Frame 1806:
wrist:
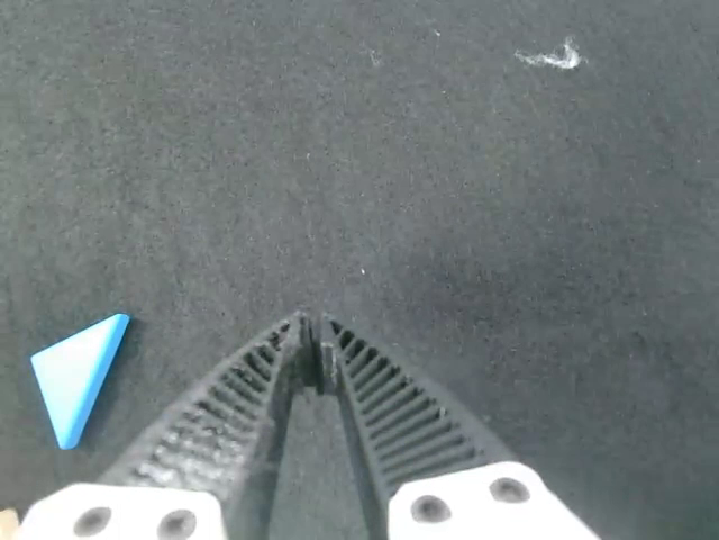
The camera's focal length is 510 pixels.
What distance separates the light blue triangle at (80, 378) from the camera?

17.3 centimeters.

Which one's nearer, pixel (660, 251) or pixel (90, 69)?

Pixel (660, 251).

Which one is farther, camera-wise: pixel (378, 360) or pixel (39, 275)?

Pixel (39, 275).

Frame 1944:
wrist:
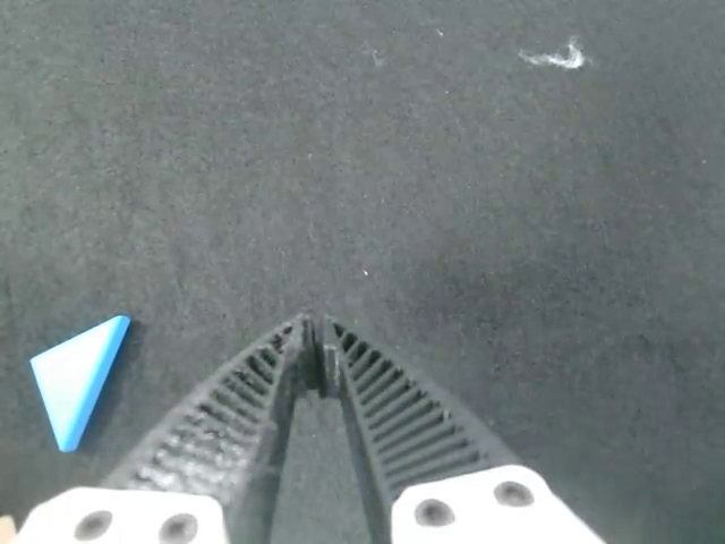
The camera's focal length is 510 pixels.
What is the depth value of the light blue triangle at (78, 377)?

17.3 centimeters.

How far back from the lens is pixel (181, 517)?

7.3 centimeters.

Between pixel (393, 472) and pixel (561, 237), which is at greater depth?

Pixel (561, 237).

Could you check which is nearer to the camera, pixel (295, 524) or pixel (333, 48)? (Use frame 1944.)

Pixel (295, 524).

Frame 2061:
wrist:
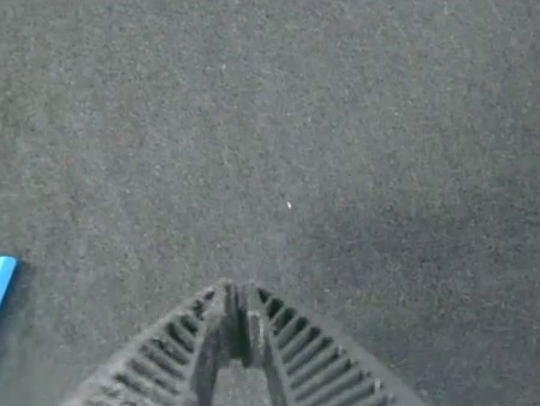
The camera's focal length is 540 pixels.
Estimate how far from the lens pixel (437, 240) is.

16.1 centimeters.

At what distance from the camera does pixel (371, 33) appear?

17.3 centimeters.

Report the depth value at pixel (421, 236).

16.1 centimeters.

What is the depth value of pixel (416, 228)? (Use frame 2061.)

16.2 centimeters.

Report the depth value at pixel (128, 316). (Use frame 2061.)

16.4 centimeters.

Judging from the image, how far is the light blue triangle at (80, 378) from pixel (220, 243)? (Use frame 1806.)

6.5 centimeters.

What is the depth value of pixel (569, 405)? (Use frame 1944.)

16.9 centimeters.

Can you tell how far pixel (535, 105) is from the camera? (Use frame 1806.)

19.0 centimeters.

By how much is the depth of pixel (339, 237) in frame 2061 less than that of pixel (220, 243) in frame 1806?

2.5 centimeters.

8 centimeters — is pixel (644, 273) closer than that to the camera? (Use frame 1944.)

No.

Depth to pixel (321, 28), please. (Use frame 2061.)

17.5 centimeters.

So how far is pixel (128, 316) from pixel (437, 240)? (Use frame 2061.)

9.5 centimeters.

